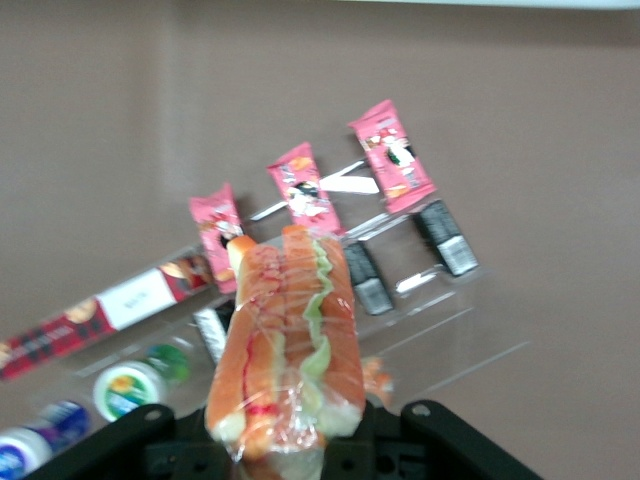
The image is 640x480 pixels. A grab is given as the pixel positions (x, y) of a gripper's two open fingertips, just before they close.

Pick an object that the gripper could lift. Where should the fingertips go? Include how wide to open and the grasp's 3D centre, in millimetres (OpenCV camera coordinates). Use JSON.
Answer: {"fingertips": [[416, 252], [461, 226]], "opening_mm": 52, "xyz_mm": [114, -1, 383]}

